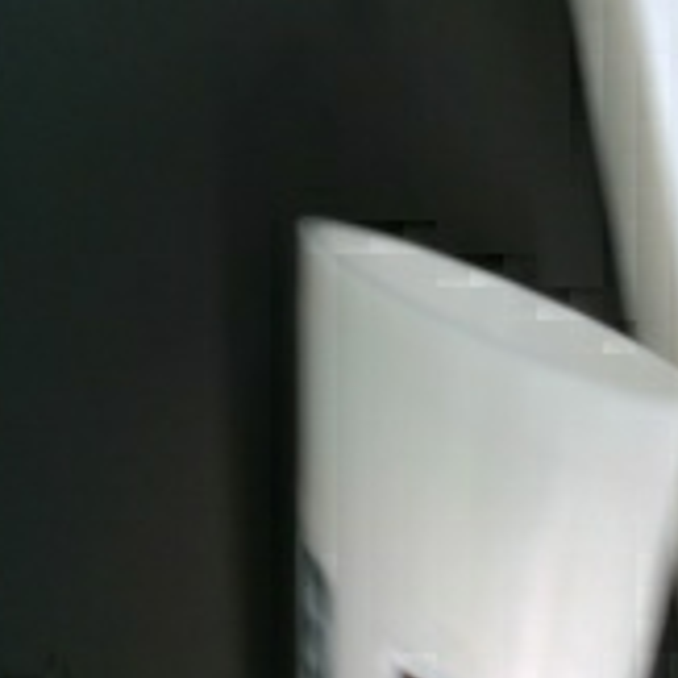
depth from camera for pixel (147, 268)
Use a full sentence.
The camera depth at pixel (147, 268) is 18.3 centimeters.
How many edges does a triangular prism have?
Nine edges
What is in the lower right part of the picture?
It is a pale, smooth object with a slanted, curved top edge, possibly a cup or tube, though it's hard to be sure.
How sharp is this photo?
Blurry and low in detail
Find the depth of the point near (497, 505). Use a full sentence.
In camera coordinates, the point near (497, 505) has a depth of 11.8 centimeters.
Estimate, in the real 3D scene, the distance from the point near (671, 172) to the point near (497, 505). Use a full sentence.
The Euclidean distance from the point near (671, 172) to the point near (497, 505) measures 9.2 centimeters.
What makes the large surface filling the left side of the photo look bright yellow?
That surface isn't bright yellow; it is very dark, almost black.
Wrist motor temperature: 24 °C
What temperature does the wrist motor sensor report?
The wrist motor sensor reports 24 °C.
